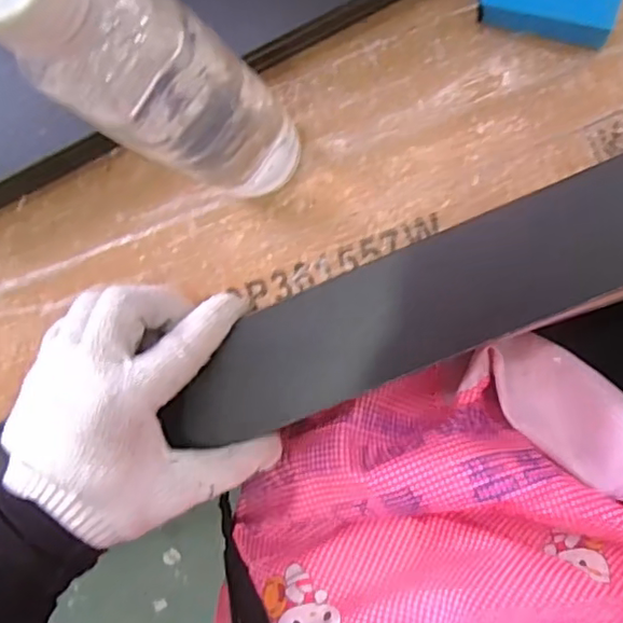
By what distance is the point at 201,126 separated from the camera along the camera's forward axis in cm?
24.5

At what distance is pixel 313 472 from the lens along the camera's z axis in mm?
370

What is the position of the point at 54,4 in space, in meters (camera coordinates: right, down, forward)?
(-0.069, -0.083, 0.175)

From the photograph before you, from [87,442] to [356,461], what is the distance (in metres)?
0.142

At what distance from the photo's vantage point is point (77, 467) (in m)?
0.305

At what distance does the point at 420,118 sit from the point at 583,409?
19.3cm

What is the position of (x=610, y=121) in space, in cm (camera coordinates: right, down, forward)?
(15.3, -9.8, 30.3)

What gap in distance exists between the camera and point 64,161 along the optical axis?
38.0 cm

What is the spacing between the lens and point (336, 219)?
0.339 meters

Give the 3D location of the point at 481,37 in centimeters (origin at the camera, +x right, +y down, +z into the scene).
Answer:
(9.0, -14.5, 31.8)

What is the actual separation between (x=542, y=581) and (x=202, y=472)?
0.187 meters

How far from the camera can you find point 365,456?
14.36 inches

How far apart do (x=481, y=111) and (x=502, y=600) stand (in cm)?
25.3

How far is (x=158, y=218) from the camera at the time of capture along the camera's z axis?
14.34 inches

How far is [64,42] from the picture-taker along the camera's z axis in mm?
183

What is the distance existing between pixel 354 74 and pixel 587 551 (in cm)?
30.5

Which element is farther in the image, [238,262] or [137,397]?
[238,262]

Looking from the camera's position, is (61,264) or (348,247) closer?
(348,247)

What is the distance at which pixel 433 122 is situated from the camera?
325 millimetres

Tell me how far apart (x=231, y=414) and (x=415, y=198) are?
150mm

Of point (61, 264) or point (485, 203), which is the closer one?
point (485, 203)
